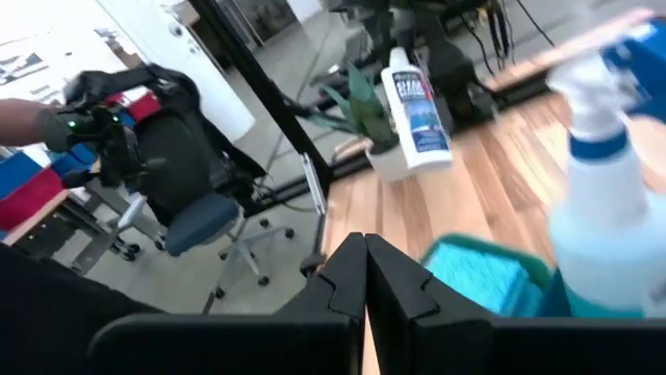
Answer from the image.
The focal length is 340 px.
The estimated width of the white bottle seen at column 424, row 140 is 54 millimetres.
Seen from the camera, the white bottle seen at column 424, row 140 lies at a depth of 418 millimetres.
